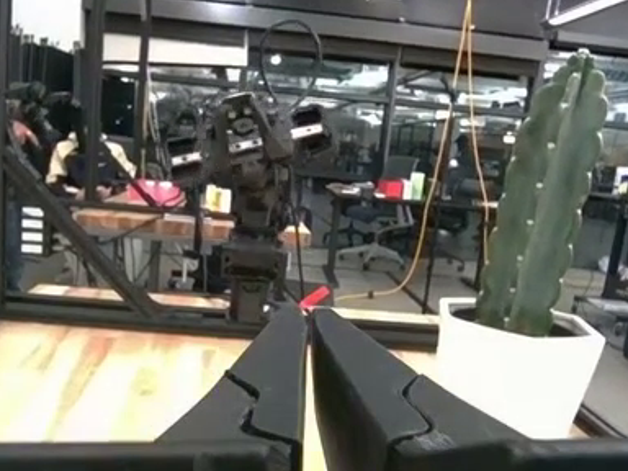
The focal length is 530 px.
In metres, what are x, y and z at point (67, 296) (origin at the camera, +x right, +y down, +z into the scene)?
(-0.371, 0.092, 0.774)

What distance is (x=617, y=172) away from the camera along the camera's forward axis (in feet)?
14.302

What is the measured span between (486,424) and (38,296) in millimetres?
821

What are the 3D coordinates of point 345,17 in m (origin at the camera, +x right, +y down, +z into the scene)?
(0.253, -1.793, 4.451)

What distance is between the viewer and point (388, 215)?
4307 millimetres

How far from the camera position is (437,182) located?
13.555 ft

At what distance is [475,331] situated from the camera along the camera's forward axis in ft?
1.487

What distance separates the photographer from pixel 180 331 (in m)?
0.734

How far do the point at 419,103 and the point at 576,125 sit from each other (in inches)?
171.17

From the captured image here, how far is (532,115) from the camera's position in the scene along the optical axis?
456mm

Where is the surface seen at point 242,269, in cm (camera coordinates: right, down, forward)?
(-10.1, 4.7, 74.4)

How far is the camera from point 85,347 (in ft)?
2.121

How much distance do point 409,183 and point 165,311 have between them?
3.504m

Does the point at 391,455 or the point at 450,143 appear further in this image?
the point at 450,143

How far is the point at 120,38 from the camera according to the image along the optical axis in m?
3.807

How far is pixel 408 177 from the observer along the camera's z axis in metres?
4.357

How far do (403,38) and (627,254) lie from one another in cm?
241.8

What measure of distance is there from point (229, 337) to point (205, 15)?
413.9 centimetres

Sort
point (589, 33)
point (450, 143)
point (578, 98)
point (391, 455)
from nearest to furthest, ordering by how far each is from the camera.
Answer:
point (391, 455), point (578, 98), point (450, 143), point (589, 33)

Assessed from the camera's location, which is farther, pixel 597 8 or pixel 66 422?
pixel 597 8

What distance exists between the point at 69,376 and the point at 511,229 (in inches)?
18.57

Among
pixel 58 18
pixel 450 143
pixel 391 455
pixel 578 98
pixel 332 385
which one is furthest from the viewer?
pixel 450 143

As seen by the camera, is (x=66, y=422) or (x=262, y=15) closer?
(x=66, y=422)
